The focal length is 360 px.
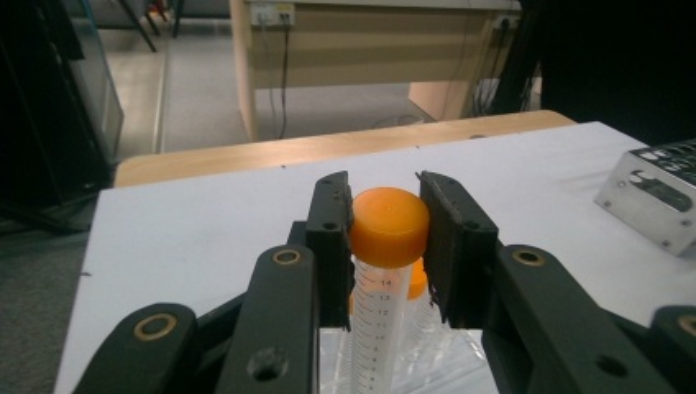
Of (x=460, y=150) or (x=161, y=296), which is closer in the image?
(x=161, y=296)

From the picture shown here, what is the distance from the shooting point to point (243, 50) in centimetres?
153.8

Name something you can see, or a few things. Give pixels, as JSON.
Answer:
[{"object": "clear graduated tube", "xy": [389, 247]}]

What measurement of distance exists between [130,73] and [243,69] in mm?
1396

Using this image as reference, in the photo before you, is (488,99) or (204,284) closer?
(204,284)

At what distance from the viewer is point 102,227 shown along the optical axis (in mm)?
342

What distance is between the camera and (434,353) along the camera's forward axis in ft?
0.754

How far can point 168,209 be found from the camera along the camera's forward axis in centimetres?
36.9

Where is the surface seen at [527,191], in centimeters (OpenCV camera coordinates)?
(23.1, -0.7, 45.5)

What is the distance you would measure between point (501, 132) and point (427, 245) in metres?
0.600

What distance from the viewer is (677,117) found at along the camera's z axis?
1040 millimetres

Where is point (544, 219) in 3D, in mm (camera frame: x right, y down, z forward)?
(228, 26, 411)

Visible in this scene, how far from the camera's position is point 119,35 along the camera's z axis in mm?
3243

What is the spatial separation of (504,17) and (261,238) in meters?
1.828

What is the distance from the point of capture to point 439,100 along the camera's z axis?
211.9 cm

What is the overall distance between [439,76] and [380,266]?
1.844 meters

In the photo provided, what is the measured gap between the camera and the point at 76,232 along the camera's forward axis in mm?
1219

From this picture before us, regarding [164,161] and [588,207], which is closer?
[588,207]
